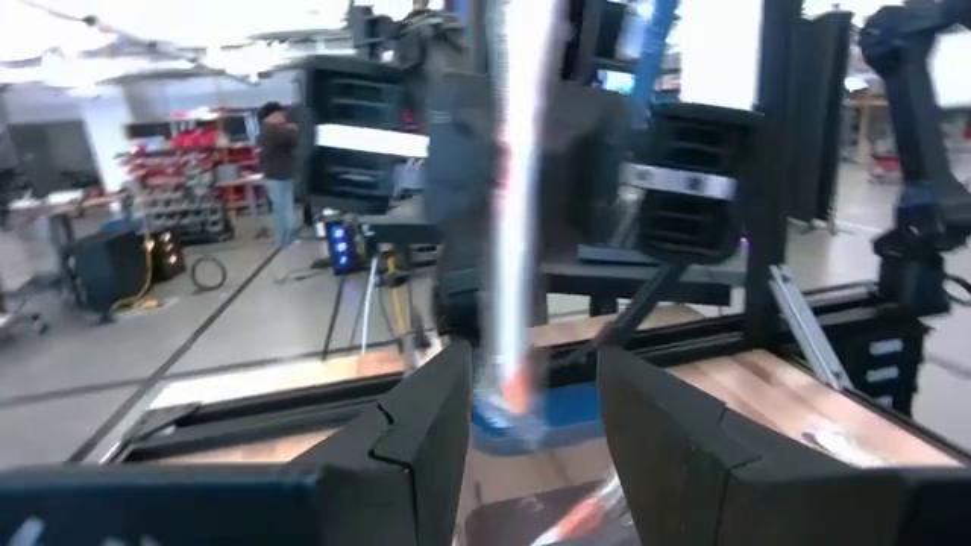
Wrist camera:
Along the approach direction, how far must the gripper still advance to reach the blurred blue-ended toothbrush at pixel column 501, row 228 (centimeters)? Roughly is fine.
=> Approx. 3cm
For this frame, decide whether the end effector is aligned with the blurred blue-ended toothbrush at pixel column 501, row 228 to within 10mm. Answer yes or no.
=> No
